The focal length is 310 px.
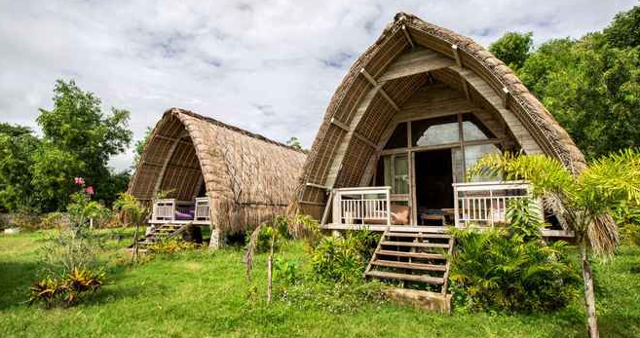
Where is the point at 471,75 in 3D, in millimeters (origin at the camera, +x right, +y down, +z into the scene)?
(3353, -2064, 6917)

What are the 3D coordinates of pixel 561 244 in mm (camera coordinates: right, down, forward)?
(3608, 1136, 4691)

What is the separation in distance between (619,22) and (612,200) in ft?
58.8

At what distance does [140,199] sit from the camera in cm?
1297

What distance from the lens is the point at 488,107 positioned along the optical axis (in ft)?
25.2

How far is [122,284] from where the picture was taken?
20.7 feet

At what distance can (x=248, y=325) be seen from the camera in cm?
422

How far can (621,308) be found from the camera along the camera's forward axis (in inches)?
185

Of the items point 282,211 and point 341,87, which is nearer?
point 341,87

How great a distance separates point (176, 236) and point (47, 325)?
653cm

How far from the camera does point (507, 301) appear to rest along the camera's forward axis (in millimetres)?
4669

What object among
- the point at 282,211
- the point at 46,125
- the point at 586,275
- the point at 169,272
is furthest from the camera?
the point at 46,125

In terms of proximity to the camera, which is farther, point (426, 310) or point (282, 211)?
point (282, 211)

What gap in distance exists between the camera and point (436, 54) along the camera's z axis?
7.35 meters

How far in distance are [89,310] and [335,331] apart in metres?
3.92

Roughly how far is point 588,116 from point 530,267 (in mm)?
9469

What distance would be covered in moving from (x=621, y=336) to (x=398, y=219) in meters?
4.54

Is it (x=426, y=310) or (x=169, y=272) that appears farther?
(x=169, y=272)

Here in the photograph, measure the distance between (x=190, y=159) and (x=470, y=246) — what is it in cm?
1254

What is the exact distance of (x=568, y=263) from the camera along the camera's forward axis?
198 inches

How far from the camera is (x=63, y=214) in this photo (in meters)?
6.03

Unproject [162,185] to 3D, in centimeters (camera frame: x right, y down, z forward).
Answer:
(-689, 72, 1350)

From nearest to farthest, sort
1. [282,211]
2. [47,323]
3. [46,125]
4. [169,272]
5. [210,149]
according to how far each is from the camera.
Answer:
[47,323] → [169,272] → [210,149] → [282,211] → [46,125]
